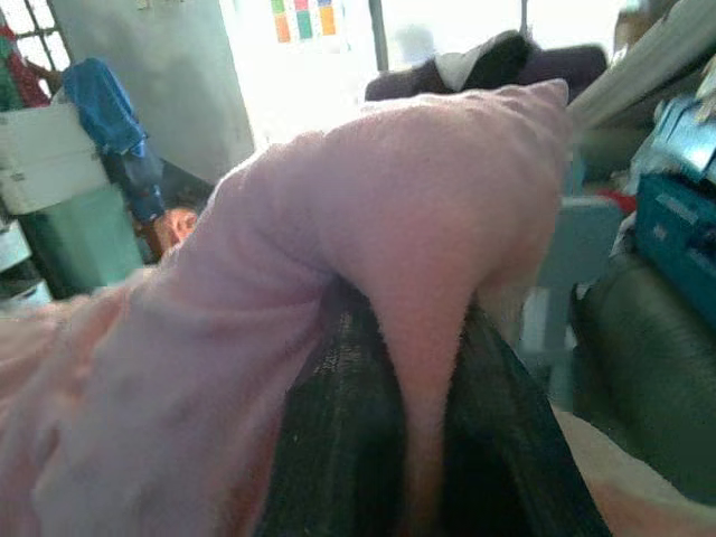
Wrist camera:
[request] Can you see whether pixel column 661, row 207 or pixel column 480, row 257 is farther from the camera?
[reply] pixel column 661, row 207
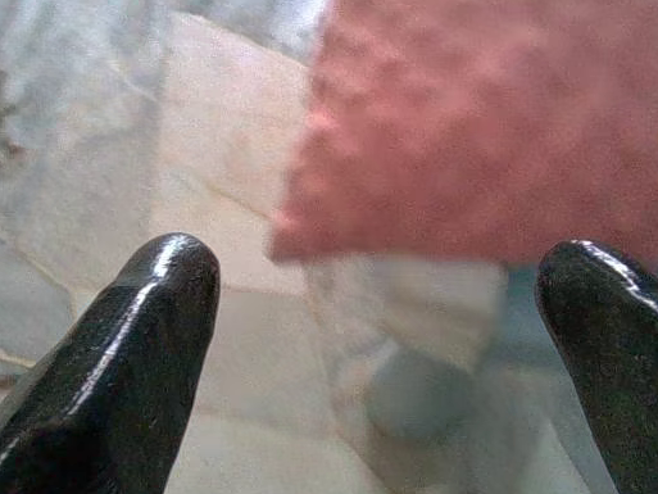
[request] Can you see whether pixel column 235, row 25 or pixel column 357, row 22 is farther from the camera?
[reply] pixel column 235, row 25
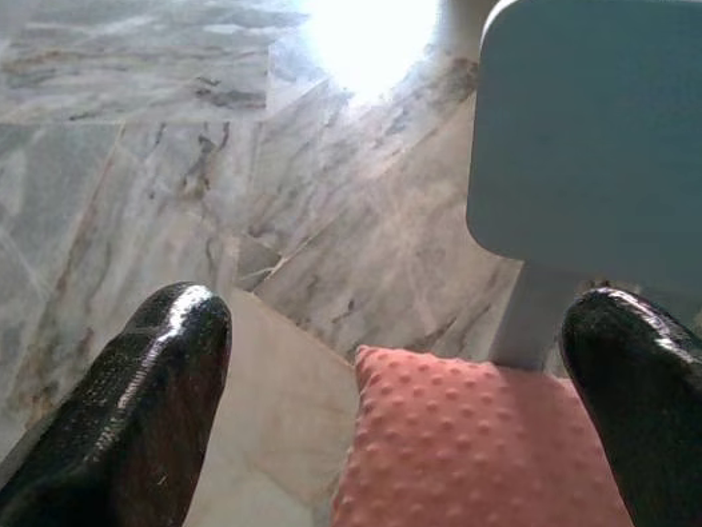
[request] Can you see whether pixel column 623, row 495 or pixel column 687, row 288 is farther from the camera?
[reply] pixel column 687, row 288
